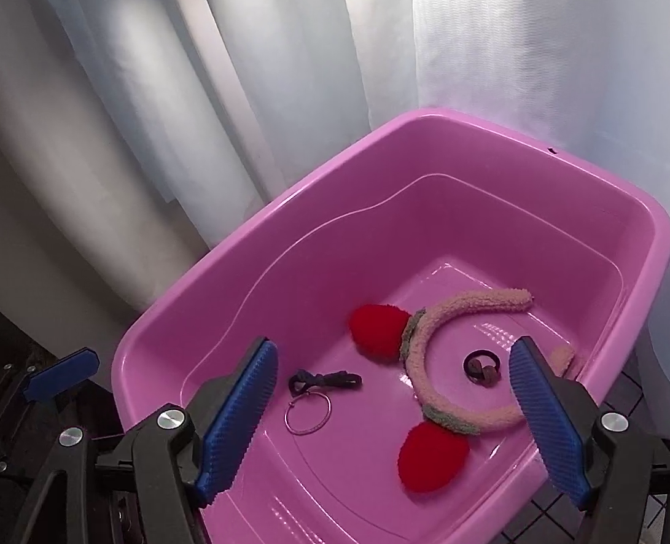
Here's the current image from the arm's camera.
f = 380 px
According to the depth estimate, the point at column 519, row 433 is 11.4 in from the camera.
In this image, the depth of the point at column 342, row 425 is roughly 14.1 in.
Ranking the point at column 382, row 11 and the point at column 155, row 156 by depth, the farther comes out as the point at column 155, row 156.
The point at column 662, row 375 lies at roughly 8.7 in from the camera.
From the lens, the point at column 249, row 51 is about 13.8 in away.
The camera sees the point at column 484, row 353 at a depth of 13.7 in.
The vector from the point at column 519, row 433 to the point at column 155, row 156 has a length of 17.9 in.
